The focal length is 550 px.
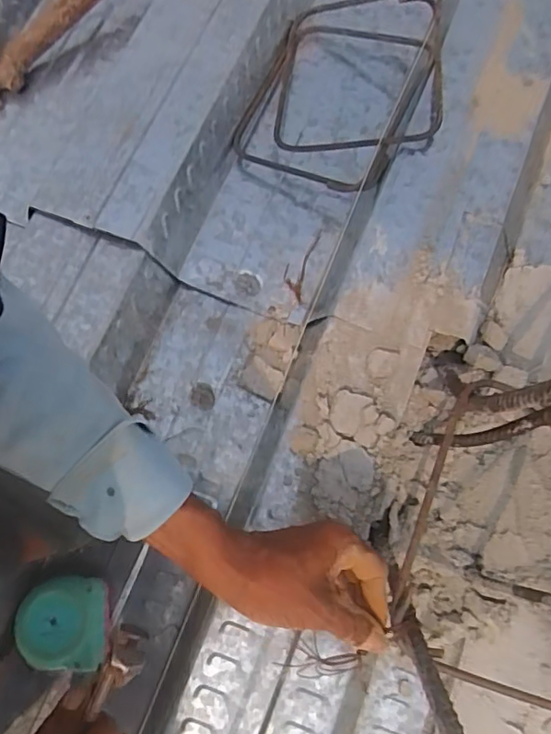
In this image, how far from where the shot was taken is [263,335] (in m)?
0.588

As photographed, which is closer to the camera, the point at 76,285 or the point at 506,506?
the point at 506,506

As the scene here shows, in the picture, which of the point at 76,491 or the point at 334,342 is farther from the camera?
the point at 334,342

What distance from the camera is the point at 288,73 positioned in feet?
2.302

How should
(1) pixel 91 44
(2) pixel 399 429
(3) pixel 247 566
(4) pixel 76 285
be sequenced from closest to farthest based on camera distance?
(3) pixel 247 566
(2) pixel 399 429
(4) pixel 76 285
(1) pixel 91 44

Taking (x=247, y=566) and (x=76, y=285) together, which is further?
(x=76, y=285)

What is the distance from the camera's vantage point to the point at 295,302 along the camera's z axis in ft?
1.962

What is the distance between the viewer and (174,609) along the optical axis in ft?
1.629

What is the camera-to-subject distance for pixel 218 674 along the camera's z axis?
1.416 feet

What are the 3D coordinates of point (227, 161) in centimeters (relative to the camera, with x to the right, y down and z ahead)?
(-5.5, -23.3, 65.7)

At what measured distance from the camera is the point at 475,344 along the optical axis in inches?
21.24

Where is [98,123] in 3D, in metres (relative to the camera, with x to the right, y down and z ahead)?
(-0.194, -0.264, 0.635)

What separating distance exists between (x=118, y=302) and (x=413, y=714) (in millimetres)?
477

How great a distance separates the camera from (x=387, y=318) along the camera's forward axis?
0.540 meters

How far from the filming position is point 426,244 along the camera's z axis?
1.854 ft

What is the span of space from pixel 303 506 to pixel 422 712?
21.8 centimetres

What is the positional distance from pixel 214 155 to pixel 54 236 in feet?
0.642

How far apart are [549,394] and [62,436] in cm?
27.7

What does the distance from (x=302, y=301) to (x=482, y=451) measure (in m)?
0.241

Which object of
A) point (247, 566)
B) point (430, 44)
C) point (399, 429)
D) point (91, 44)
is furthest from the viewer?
point (91, 44)

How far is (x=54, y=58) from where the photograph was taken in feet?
2.404

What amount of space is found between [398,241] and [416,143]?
0.385 ft

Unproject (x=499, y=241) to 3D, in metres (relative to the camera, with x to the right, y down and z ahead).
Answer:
(0.232, -0.127, 0.574)
